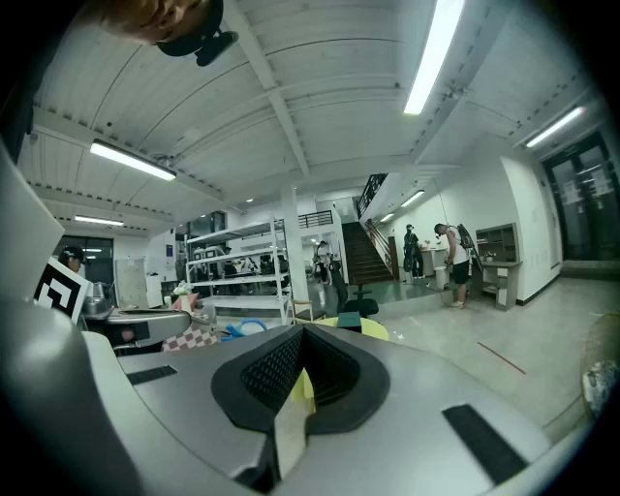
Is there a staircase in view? Yes, there is.
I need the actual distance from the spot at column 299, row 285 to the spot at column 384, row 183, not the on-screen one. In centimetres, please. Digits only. 330
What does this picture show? A fisheye view past a grey and black gripper into a large indoor workspace with white shelves, a staircase, ceiling lights and several people.
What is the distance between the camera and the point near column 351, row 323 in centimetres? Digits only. 83
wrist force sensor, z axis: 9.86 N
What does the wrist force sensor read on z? The wrist force sensor reads 9.86 N on the z axis.
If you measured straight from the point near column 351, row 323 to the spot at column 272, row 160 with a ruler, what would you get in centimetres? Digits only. 233
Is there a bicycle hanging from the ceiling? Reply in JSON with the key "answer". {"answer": "no"}
